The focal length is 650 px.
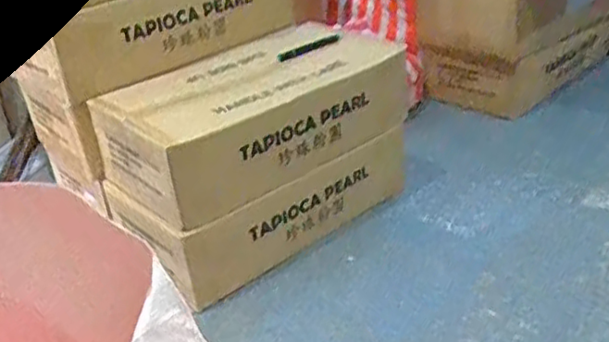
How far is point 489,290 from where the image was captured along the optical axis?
4.054ft

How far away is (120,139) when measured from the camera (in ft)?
4.091

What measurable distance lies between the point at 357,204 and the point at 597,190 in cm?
50.1

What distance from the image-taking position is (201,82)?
1327 mm

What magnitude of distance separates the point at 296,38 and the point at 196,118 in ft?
1.423

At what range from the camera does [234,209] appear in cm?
125.5

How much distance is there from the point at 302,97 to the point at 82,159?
1.667 feet

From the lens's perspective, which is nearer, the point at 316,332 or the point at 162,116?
the point at 316,332

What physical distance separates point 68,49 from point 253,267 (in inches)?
23.98

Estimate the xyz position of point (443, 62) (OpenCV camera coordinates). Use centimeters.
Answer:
(47.1, -36.8, 221.1)

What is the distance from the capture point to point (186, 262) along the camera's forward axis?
47.04 inches

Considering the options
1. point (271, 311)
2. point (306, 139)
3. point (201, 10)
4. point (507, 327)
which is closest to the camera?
point (507, 327)

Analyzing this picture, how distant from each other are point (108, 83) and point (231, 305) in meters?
0.568

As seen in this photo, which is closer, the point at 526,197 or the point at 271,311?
the point at 271,311

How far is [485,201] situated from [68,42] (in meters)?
0.948

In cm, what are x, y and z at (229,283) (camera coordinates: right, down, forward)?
(-14.0, 20.9, 121.5)

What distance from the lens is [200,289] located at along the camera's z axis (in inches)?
47.93

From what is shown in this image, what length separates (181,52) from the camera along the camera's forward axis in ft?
4.885

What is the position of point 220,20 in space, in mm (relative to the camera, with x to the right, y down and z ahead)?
(-199, -356, 1549)

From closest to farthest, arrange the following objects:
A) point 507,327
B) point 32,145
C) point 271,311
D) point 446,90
point 507,327 < point 271,311 < point 32,145 < point 446,90

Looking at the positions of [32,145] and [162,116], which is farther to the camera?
[32,145]

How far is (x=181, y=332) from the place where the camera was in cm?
27.1

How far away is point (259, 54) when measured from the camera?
1553 millimetres
